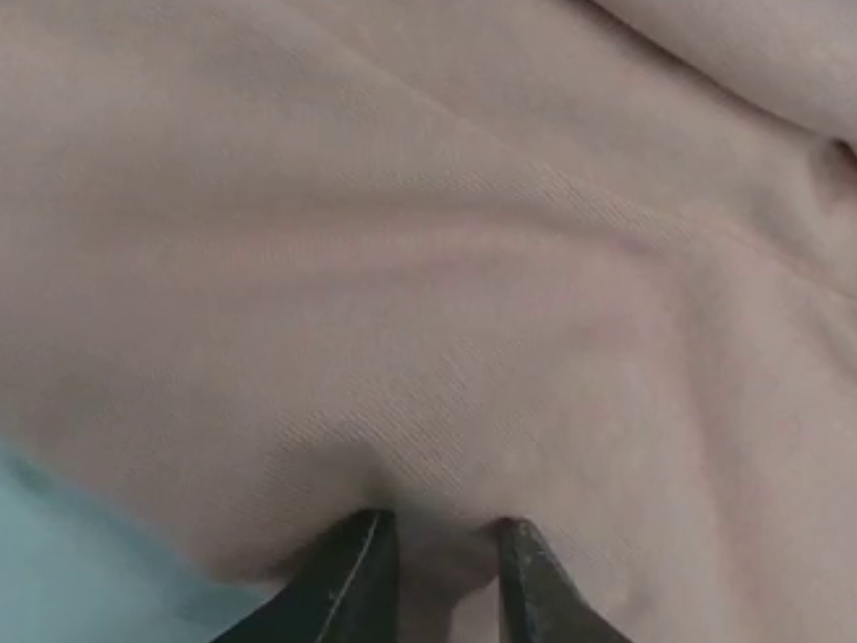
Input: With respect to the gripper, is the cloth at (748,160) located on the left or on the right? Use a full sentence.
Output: With respect to the fingers, the cloth at (748,160) is located on the right.
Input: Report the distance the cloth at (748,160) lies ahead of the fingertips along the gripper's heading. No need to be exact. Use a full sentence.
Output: The forward offset of the cloth at (748,160) from the gripper's fingertips along the approach axis is 0.05 m.
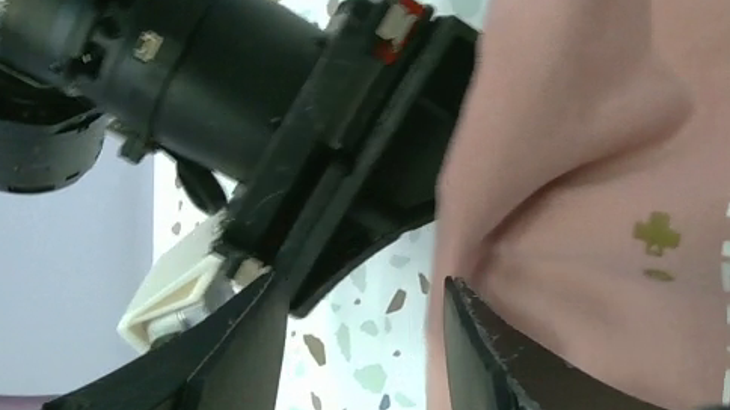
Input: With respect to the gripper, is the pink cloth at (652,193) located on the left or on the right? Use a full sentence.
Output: With respect to the fingers, the pink cloth is located on the right.
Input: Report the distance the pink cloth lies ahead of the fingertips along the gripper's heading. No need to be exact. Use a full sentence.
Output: The forward offset of the pink cloth from the gripper's fingertips along the approach axis is 0.04 m.
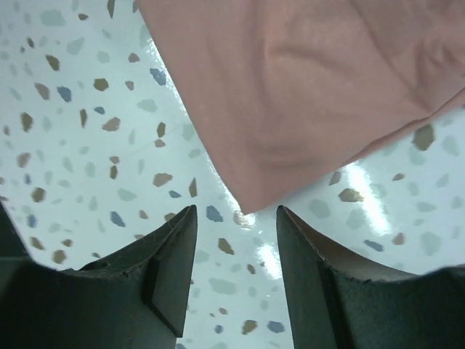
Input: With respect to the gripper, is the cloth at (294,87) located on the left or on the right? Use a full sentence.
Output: With respect to the fingers, the cloth is located on the right.
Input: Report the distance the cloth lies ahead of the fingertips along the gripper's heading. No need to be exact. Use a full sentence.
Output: The forward offset of the cloth from the gripper's fingertips along the approach axis is 0.12 m.
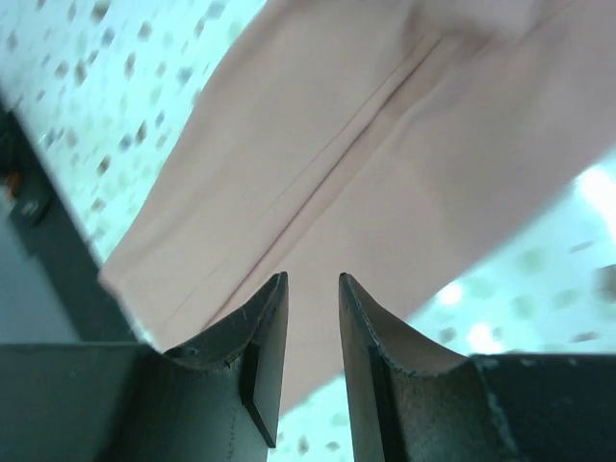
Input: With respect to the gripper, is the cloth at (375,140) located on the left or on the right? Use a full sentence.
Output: With respect to the fingers, the cloth is located on the right.
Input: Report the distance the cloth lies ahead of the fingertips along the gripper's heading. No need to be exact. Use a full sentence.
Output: The forward offset of the cloth from the gripper's fingertips along the approach axis is 0.13 m.
